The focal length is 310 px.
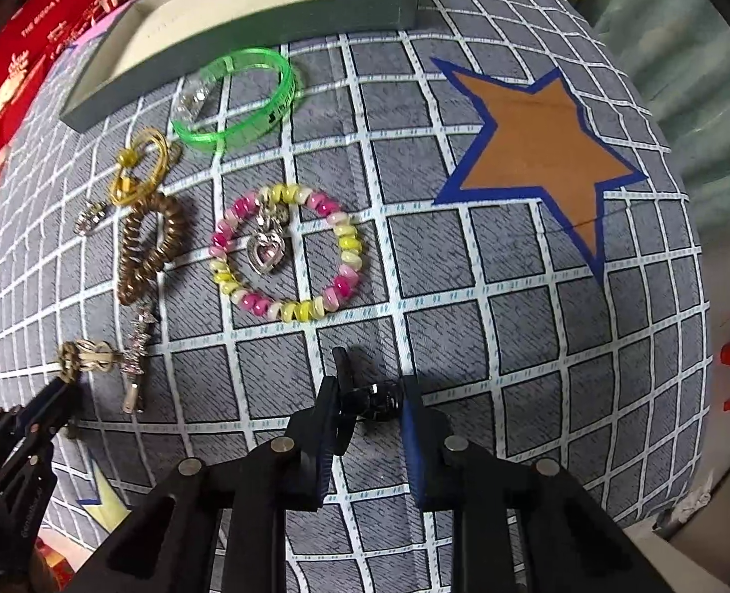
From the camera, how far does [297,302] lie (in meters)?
0.13

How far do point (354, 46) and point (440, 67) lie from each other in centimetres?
5.5

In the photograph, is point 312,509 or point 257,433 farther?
point 257,433

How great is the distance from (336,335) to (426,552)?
12.8 centimetres

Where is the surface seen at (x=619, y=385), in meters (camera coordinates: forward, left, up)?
(0.124, -0.144, -0.048)

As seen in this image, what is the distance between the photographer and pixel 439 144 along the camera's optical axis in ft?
0.45

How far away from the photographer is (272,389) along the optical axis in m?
0.13

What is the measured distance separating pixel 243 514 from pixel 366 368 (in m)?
0.09

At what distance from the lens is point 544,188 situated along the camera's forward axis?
0.14 metres

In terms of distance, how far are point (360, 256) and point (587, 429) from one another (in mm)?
152

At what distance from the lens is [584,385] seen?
0.12m

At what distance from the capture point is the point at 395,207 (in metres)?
0.13

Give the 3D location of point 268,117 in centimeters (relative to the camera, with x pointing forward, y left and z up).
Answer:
(13.4, 4.9, 9.2)

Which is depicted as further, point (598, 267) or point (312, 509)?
point (598, 267)

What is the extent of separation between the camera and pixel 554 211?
0.13 metres

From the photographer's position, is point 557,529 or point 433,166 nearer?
point 557,529

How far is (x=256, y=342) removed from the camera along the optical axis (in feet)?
0.43

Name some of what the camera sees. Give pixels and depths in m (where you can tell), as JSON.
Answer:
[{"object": "small glossy black hair clip", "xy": [375, 403], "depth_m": 0.119}, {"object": "green bangle", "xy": [240, 101]}, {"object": "brown spiral hair tie", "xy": [150, 238]}, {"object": "yellow cord bracelet", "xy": [140, 168]}, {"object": "orange star", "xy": [540, 138], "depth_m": 0.138}, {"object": "silver heart pendant", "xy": [264, 256], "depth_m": 0.132}]
